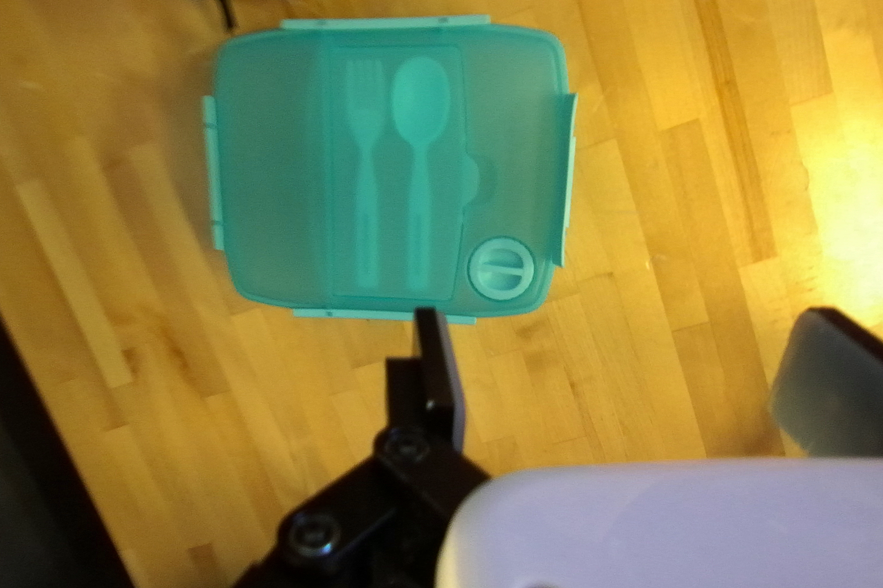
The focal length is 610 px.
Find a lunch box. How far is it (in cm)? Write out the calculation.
Pixel: (282, 172)
Opposite edges: (208, 169), (573, 169)
Apparent span = 573 - 208 = 365 px
True span ≈ 24.5 cm
Depth = focal length · true span / apparent span = 610 · 24.5 / 365 = 40.9 cm
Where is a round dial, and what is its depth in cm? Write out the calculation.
Pixel: (501, 267)
Opposite edges: (472, 254), (530, 283)
Apparent span = √((530 - 472)² + (283 - 254)²) = 65 px
True span ≈ 4.2 cm
Depth = focal length · true span / apparent span = 610 · 4.2 / 65 = 39.4 cm
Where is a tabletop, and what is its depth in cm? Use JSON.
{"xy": [166, 450], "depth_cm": 57.5}
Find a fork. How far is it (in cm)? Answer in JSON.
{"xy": [367, 172], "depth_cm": 40.0}
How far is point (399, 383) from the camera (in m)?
0.127
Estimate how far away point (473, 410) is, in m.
0.513
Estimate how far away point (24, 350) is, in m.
0.573
